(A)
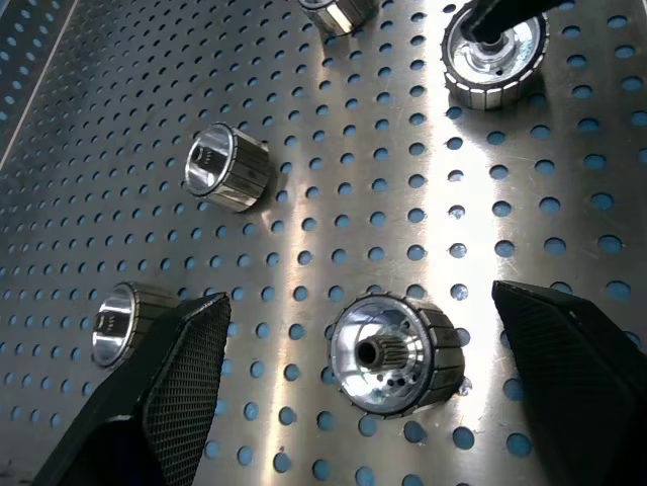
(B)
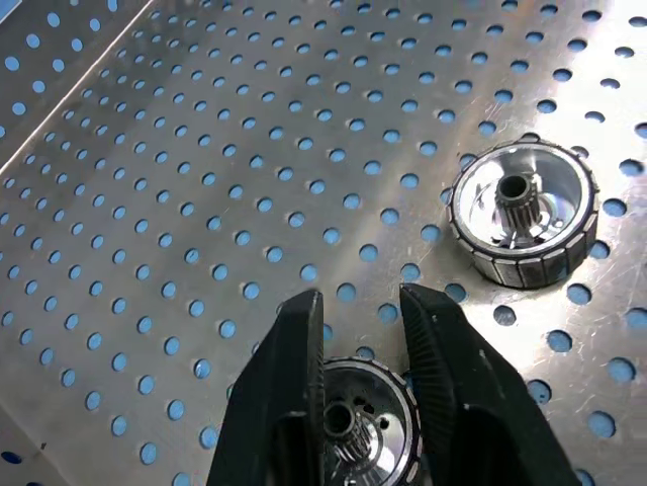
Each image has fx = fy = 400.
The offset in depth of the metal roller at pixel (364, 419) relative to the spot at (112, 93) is -111 mm.
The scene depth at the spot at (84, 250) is 177 mm.
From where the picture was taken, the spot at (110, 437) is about 138 mm away.
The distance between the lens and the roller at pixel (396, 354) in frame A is 116 mm.
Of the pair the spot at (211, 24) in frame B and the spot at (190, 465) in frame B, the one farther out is the spot at (211, 24) in frame B.
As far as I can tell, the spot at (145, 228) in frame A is 225 mm from the camera.
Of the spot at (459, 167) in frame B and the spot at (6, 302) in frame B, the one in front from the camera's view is the spot at (459, 167) in frame B.
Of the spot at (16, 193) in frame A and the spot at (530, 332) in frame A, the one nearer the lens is the spot at (530, 332) in frame A.
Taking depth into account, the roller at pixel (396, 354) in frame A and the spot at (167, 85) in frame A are 240 mm apart.
